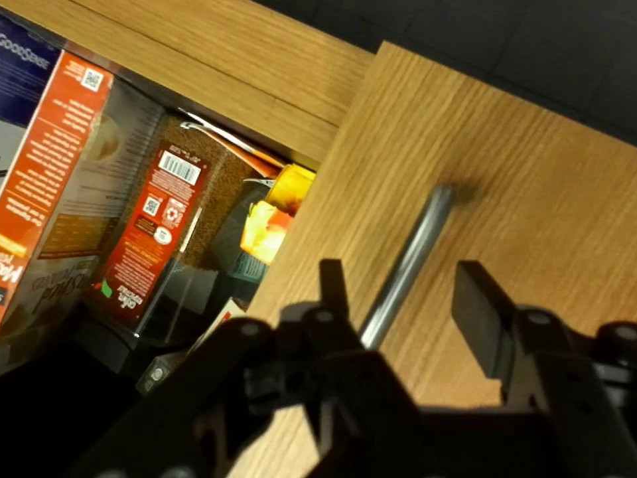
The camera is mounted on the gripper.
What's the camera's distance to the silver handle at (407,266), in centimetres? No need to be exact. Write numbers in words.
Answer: sixteen centimetres
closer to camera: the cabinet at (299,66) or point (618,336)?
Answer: point (618,336)
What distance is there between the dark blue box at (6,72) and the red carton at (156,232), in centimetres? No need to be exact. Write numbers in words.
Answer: fifteen centimetres
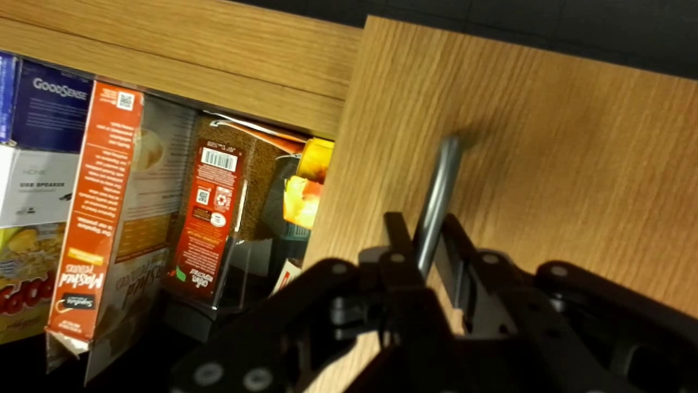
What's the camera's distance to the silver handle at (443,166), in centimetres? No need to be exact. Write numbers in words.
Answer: fifteen centimetres
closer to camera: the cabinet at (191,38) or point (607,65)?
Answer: point (607,65)
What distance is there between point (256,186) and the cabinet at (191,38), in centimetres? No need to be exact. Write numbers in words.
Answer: seventeen centimetres
